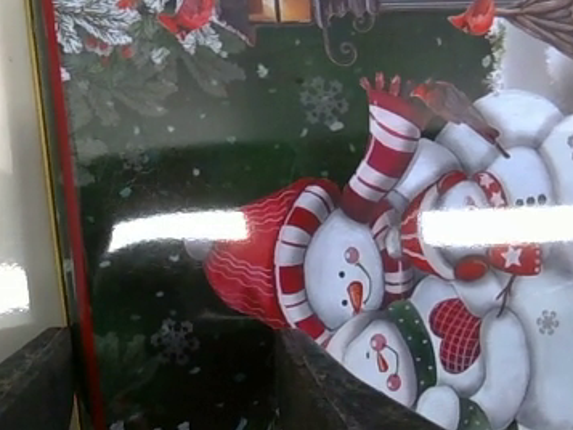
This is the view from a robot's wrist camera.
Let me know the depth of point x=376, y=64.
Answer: 0.154 m.
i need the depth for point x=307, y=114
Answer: 0.147 m.
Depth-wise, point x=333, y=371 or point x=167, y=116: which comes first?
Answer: Point x=333, y=371.
